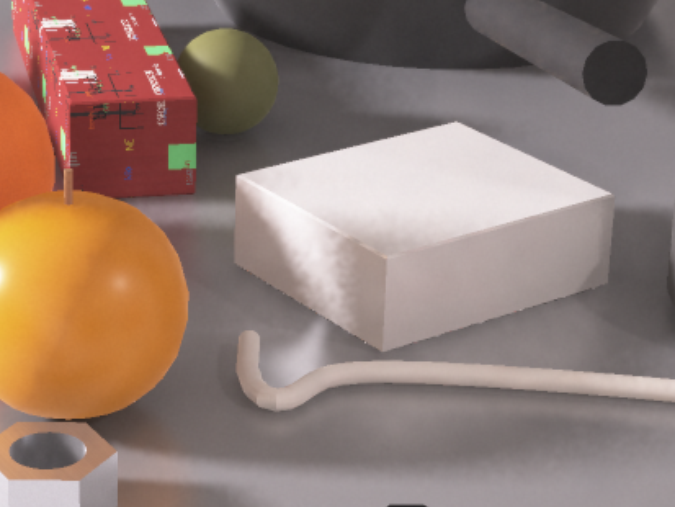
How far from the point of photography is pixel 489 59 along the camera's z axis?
0.963 meters

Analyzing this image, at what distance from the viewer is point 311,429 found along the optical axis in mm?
675

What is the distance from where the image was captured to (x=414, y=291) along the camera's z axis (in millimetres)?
720

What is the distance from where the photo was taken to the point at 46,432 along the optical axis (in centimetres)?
63.1

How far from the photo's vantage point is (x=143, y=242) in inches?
25.76

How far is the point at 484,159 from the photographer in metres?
0.785

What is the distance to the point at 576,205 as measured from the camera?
75.2cm
